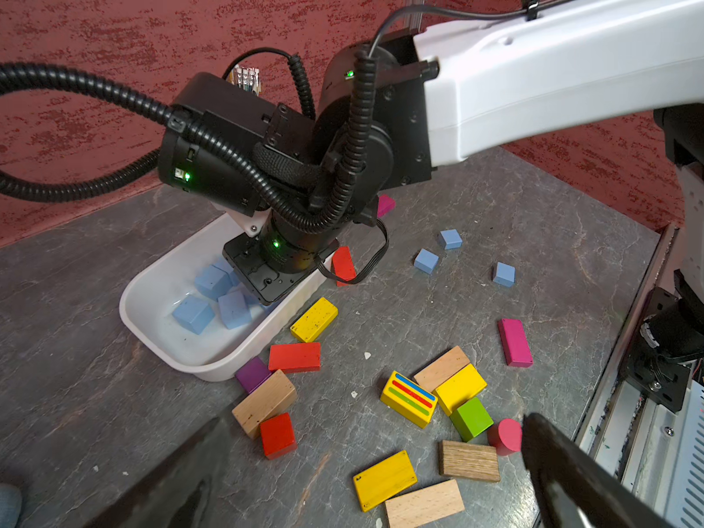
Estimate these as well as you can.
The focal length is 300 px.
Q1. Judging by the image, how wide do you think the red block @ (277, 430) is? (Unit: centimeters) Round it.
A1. 3 cm

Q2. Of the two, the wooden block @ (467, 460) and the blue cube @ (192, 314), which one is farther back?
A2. the blue cube

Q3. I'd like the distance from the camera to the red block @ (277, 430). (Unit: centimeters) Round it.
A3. 30 cm

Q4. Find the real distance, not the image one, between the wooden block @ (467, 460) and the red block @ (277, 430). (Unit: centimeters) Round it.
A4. 20 cm

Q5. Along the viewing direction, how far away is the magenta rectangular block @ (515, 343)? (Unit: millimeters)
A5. 397 mm

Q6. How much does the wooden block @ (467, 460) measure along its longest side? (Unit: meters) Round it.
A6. 0.06 m

